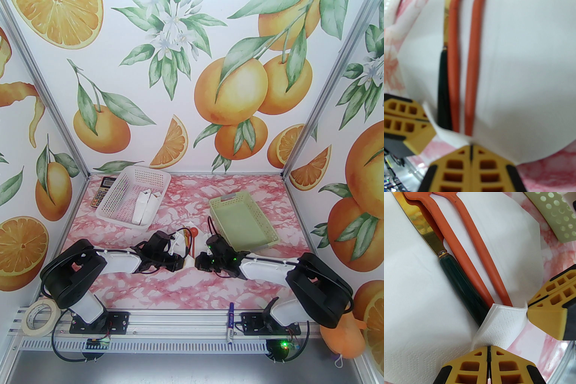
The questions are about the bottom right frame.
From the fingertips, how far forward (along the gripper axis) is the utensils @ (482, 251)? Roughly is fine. About 4 centimetres.
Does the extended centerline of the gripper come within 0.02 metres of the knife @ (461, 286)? Nope.
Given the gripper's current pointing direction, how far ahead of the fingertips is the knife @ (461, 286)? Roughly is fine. About 1 centimetre.
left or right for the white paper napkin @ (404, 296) Left.
